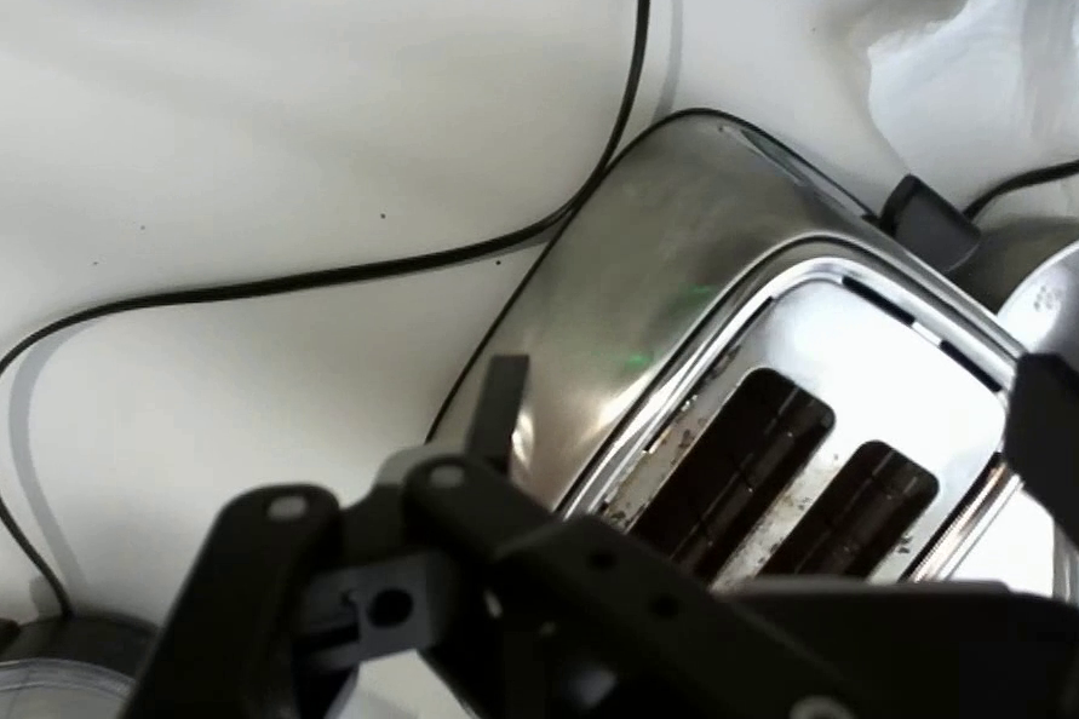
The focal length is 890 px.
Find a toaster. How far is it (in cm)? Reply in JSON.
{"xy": [770, 378], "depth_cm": 30.6}
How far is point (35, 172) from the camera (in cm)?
41.1
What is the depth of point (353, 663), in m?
0.11
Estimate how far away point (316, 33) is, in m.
0.41
